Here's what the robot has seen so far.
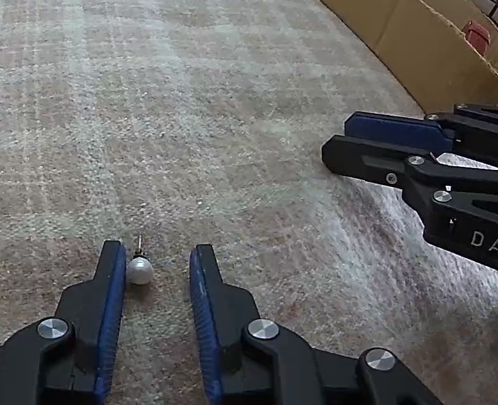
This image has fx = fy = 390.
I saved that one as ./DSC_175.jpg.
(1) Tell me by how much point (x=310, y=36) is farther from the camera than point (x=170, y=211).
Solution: By about 0.115 metres.
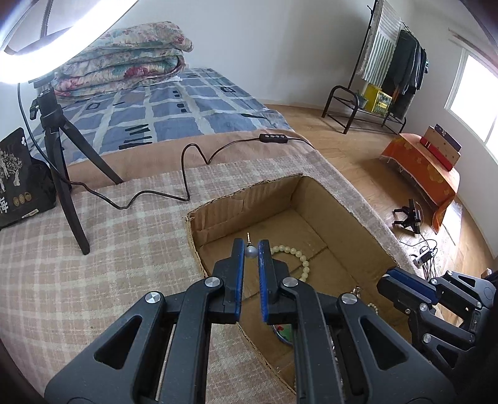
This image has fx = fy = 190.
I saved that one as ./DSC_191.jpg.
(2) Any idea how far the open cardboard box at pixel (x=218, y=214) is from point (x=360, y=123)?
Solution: roughly 2.294 metres
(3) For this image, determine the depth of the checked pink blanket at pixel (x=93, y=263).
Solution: 0.162 metres, roughly.
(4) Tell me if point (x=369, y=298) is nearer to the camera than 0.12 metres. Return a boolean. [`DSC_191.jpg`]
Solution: False
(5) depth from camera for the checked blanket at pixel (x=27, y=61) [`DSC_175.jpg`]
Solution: Depth: 0.148 metres.
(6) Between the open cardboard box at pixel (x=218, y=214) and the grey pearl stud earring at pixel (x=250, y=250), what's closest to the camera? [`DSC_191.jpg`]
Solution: The grey pearl stud earring is the nearer one.
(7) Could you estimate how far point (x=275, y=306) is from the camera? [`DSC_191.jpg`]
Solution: 0.068 metres or so.
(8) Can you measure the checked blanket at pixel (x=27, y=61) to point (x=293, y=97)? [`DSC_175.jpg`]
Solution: I'd say 0.137 metres.
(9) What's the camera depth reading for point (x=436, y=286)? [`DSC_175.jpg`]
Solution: Depth: 0.172 metres.
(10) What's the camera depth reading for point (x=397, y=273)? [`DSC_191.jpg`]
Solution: Looks like 0.114 metres.
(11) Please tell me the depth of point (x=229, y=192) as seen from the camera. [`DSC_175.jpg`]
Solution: Approximately 0.153 metres.
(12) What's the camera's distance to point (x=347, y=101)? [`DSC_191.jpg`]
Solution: Approximately 1.570 metres.
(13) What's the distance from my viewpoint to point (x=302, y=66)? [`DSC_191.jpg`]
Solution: That's 1.405 metres.
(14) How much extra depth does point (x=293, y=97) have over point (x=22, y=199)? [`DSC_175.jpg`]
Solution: Close to 0.088 metres.
